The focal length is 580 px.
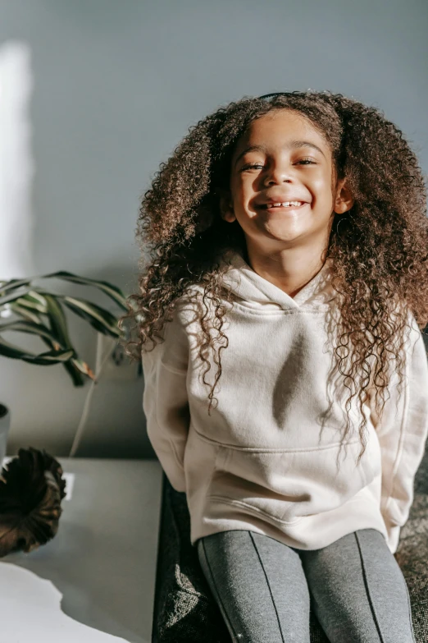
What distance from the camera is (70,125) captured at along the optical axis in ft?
3.29

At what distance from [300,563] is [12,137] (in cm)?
83

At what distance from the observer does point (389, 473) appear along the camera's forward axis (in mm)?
823

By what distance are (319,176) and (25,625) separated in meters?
0.67

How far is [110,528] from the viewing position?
0.95 metres

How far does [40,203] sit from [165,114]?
0.27 m

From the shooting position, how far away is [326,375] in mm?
735

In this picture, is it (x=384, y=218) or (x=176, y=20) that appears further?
(x=176, y=20)

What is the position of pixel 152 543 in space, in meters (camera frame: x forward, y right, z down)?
(0.92, -0.10, 0.35)

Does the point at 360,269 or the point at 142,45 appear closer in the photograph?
the point at 360,269

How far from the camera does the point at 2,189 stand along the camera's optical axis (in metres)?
1.04

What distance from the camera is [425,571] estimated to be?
2.67 ft

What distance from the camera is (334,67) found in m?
0.95

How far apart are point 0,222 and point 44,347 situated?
250 millimetres

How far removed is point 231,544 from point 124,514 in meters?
0.30

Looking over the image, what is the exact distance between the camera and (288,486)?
0.75m

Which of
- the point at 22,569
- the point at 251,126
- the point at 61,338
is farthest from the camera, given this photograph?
the point at 61,338

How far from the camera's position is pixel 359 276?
0.72 metres

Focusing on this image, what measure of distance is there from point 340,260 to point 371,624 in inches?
16.7

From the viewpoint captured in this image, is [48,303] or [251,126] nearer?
[251,126]

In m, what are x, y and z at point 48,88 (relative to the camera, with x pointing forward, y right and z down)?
(0.99, -0.28, -0.40)

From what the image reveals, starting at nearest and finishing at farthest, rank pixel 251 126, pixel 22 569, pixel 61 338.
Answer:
pixel 251 126 < pixel 22 569 < pixel 61 338

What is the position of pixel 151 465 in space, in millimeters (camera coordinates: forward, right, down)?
(1132, -122, 279)
